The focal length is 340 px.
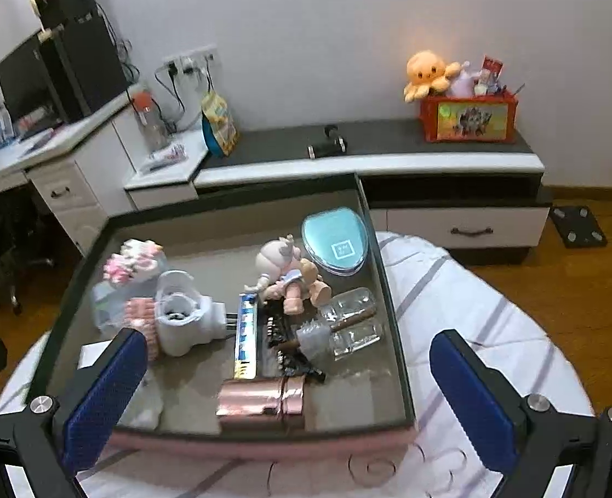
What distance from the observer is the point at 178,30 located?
3.371 feet

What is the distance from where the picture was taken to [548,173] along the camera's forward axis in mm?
1212

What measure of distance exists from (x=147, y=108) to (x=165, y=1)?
1.448 ft

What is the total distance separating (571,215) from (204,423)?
1607 mm

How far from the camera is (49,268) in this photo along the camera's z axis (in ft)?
5.08

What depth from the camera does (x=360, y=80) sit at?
1114 mm

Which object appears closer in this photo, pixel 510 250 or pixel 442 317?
pixel 442 317

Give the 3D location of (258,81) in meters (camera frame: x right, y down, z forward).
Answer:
(-0.175, -0.634, 1.162)

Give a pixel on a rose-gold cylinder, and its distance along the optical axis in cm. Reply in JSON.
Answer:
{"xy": [263, 401], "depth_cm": 17.4}

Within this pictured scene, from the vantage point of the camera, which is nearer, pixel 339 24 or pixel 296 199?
pixel 296 199

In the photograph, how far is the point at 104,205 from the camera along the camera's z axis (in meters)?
1.02

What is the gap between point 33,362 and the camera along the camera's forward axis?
264 millimetres

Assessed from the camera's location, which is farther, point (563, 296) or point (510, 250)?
point (510, 250)

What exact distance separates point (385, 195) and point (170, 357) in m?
0.90

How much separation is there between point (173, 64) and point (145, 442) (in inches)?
52.79

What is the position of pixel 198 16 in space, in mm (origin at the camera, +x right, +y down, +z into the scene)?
(-386, -857, 987)

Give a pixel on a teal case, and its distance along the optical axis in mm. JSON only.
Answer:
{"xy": [336, 242], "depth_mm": 270}

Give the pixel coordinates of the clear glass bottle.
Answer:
[348, 324]

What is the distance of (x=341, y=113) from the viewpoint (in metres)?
1.21

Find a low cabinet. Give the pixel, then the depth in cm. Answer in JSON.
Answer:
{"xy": [403, 168], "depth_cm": 93.8}

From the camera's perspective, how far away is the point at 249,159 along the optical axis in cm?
112.8
